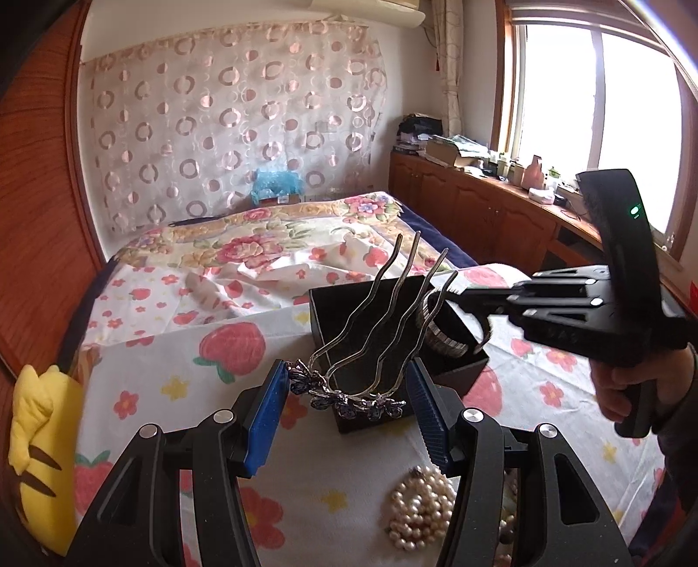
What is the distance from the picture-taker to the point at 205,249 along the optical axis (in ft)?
3.270

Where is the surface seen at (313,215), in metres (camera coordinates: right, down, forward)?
(-0.169, -0.396, 1.258)

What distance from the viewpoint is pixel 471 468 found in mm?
54

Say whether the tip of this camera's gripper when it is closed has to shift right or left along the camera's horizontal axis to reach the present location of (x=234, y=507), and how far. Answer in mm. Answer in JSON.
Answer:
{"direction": "left", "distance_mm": 26}

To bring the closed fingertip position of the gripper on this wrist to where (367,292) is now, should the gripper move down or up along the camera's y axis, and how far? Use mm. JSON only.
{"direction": "up", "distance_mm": 39}

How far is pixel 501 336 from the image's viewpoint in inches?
11.47

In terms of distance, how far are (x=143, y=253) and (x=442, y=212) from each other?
177.5 cm

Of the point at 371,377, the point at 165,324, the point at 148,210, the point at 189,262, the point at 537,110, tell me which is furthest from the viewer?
the point at 148,210

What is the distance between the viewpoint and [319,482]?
165 millimetres

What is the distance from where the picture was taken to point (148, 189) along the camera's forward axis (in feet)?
4.607

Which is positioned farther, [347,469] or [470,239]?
[470,239]

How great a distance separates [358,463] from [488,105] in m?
2.199

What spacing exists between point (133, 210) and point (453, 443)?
2.209 meters

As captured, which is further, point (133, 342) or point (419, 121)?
point (419, 121)

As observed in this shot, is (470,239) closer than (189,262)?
No

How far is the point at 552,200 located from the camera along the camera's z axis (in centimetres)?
106.2

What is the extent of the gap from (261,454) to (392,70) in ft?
7.920

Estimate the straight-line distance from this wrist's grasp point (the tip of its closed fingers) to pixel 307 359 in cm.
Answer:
13.9

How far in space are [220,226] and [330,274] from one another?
2.380 ft

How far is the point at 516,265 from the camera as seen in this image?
126.9cm

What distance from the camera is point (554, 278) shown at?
6.66 inches

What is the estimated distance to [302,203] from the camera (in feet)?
4.312

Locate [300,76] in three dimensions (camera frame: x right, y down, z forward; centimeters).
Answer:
(-34.0, -155.1, 139.6)

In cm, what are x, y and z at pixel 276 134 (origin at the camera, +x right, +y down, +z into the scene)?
(-51.8, -116.7, 163.5)

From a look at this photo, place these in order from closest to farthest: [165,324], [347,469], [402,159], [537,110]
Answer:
1. [347,469]
2. [165,324]
3. [537,110]
4. [402,159]

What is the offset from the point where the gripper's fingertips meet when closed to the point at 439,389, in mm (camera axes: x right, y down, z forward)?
(34, -1, -40)

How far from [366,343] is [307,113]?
195.0cm
